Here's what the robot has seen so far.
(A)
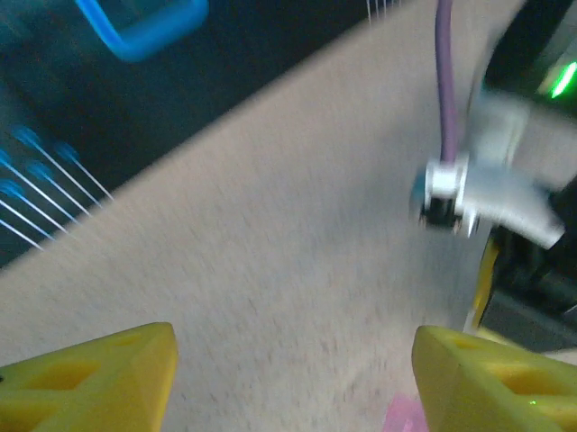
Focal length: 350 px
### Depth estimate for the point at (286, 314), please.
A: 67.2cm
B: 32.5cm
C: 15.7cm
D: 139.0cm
B: 32.5cm

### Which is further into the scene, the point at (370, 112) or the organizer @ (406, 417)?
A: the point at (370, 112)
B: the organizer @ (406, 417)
A: the point at (370, 112)

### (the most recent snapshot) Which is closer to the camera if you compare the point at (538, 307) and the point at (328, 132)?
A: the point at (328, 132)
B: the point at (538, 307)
B: the point at (538, 307)

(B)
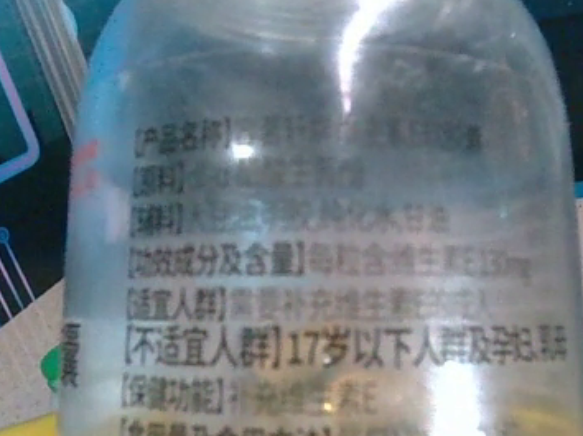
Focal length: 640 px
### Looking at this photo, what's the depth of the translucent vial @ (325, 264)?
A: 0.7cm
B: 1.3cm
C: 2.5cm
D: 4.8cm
D: 4.8cm

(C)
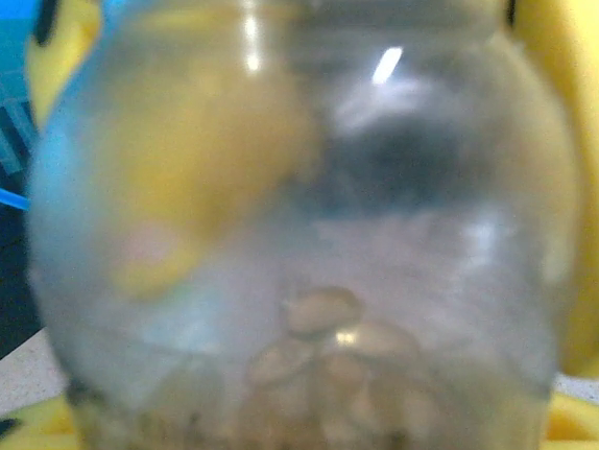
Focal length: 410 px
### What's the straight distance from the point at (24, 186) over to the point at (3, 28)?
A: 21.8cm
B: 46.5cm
A: 21.8cm

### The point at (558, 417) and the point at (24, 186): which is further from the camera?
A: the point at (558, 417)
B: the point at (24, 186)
B: the point at (24, 186)

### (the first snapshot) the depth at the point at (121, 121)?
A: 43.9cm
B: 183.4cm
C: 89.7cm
A: 43.9cm

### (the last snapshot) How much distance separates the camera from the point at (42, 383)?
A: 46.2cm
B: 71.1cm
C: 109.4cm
A: 46.2cm

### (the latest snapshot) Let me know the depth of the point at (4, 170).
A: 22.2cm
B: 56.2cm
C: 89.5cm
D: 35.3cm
B: 56.2cm

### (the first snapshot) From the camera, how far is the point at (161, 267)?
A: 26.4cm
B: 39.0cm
B: 39.0cm

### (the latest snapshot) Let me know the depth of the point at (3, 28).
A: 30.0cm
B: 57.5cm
B: 57.5cm

